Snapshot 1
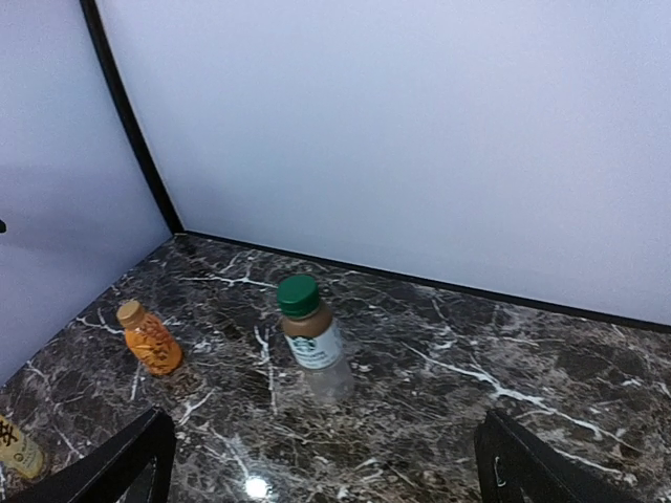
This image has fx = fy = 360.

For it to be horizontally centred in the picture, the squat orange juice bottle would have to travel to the right.
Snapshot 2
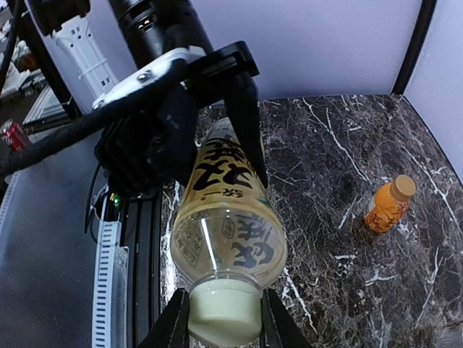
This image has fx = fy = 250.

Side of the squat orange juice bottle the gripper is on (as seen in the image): left
